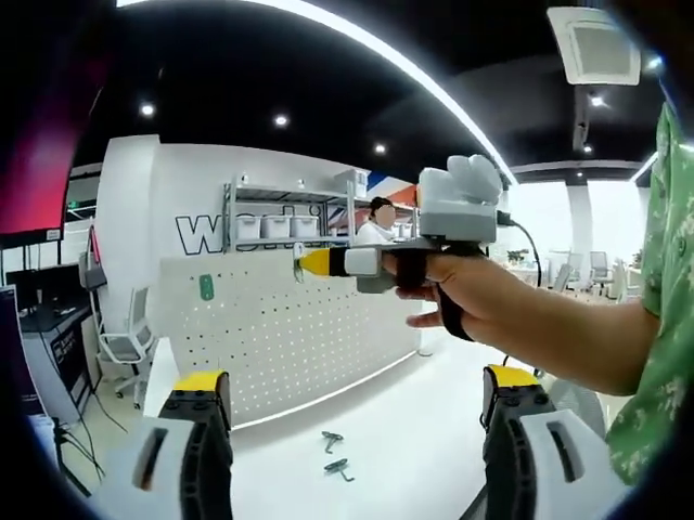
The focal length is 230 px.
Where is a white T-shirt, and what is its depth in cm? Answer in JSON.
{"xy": [372, 233], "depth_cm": 186.4}
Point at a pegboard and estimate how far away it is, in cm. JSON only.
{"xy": [293, 341], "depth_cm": 44.9}
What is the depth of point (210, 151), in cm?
219.5
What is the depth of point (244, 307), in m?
0.384
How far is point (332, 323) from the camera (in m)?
0.514
